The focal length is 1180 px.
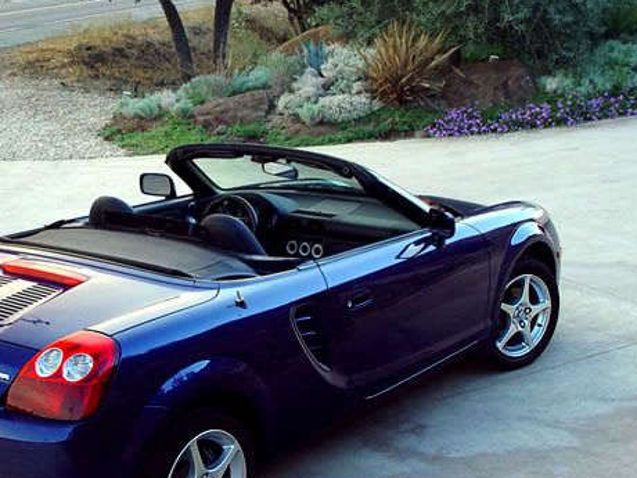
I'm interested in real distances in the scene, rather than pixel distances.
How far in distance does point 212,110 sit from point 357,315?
9476 millimetres

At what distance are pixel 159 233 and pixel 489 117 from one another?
9.20 meters

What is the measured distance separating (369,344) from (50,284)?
1.38 metres

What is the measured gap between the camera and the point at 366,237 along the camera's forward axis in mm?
5518

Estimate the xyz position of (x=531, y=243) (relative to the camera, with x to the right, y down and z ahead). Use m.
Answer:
(1.09, 0.02, 6.18)

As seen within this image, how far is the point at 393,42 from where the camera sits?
1393cm

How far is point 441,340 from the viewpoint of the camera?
5553 mm

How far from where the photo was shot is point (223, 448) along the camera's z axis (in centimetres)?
434

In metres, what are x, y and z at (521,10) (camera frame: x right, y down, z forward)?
(2.37, -2.67, 13.97)

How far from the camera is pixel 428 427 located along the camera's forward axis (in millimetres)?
5586

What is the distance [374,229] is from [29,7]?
30.6 metres

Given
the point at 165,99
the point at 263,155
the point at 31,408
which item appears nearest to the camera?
the point at 31,408

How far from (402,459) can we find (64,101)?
39.0ft

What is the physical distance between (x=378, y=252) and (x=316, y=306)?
0.57 meters

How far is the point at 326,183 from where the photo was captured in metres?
5.74

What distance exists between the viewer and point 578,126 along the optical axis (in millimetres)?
13763

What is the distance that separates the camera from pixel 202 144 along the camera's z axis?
575cm

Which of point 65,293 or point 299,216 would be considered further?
point 299,216

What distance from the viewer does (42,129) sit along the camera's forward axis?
1428 cm

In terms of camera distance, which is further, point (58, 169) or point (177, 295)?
point (58, 169)

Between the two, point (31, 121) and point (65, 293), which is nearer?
point (65, 293)

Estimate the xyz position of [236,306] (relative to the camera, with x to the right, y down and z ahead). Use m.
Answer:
(-0.31, 0.25, 4.43)

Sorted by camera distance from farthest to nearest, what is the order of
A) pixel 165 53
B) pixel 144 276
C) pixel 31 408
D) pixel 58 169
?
1. pixel 165 53
2. pixel 58 169
3. pixel 144 276
4. pixel 31 408
